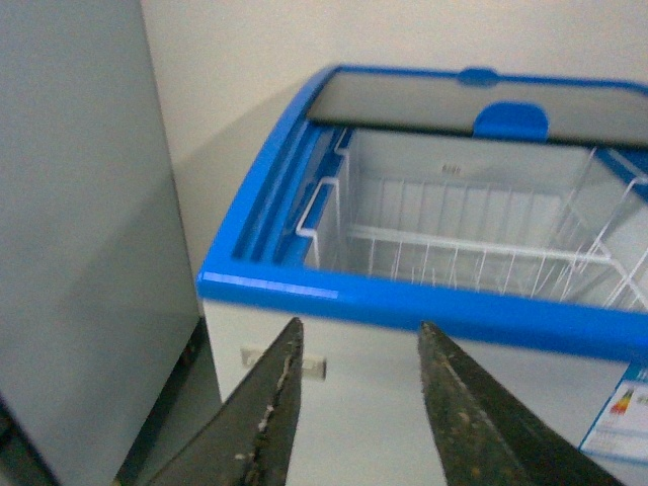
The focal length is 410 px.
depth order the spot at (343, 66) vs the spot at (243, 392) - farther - the spot at (343, 66)
